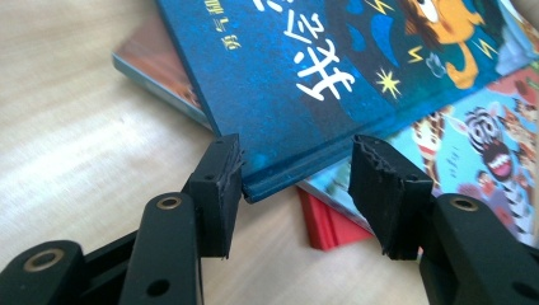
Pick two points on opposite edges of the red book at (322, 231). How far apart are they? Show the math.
Real span ≈ 2.1 cm
Edge pixels: (313, 246), (336, 211)
Span in the image = √((336 − 313)² + (246 − 211)²) = 42 px
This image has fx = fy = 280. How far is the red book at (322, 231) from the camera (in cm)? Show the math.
Distance from the camera = focal length × real span / span in the image = 280 × 2.1 / 42 = 14.0 cm
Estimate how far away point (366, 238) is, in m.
0.142
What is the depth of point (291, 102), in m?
0.119
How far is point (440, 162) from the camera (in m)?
0.164
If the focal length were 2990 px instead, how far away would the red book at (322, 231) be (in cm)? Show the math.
Distance from the camera = focal length × real span / span in the image = 2990 × 2.1 / 42 = 149.5 cm
